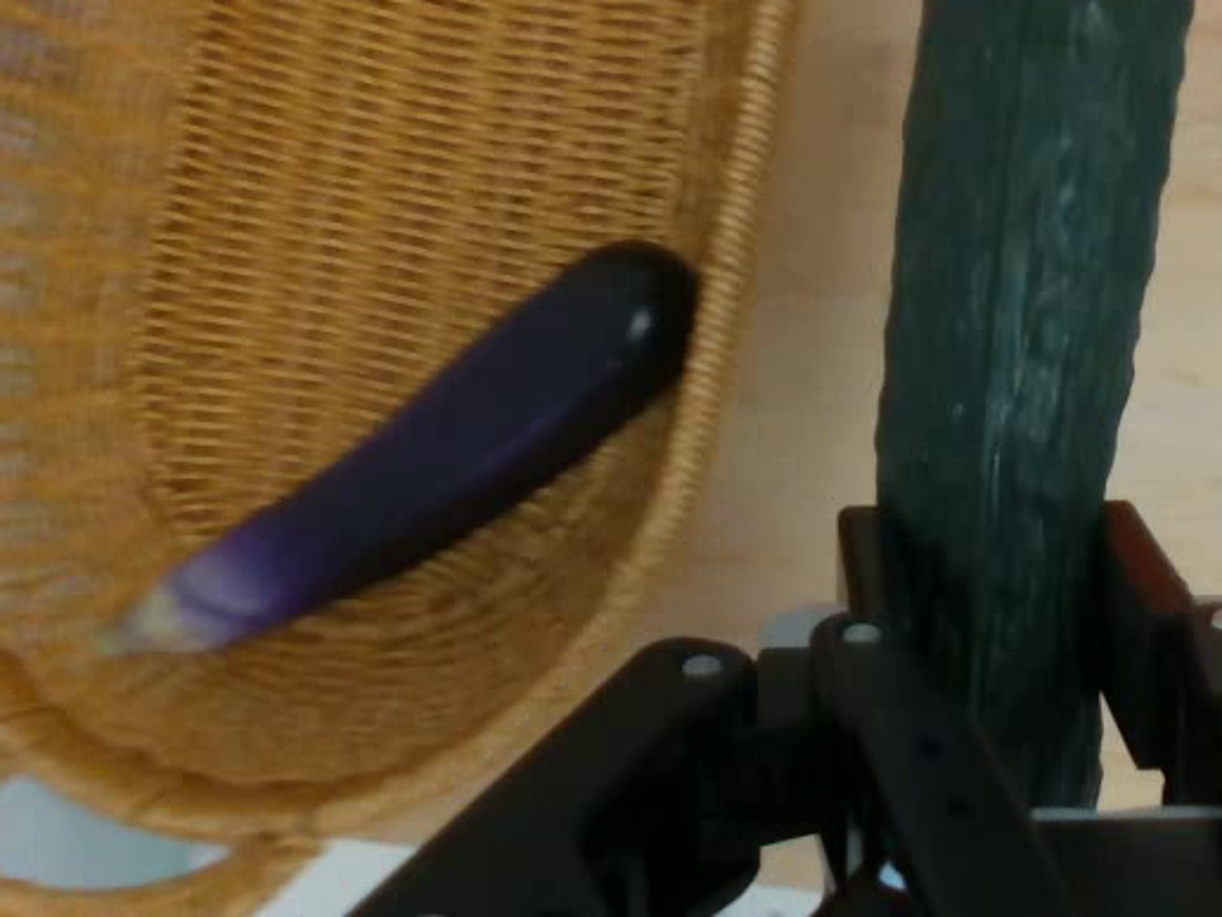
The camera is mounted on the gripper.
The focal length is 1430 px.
<question>The cucumber and the basket: which is further from the camera?
A: the basket B: the cucumber</question>
<answer>A</answer>
<question>What is the true length of the purple eggplant, not its size in pixels?
A: 17 inches B: 7 inches C: 11 inches D: 26 inches</question>
<answer>B</answer>
<question>I want to know how far the purple eggplant is from the camera.
A: 4 inches B: 6 inches C: 15 inches D: 10 inches</question>
<answer>C</answer>
<question>Quick check: the purple eggplant wider than 3 inches?
A: Yes B: No</question>
<answer>B</answer>
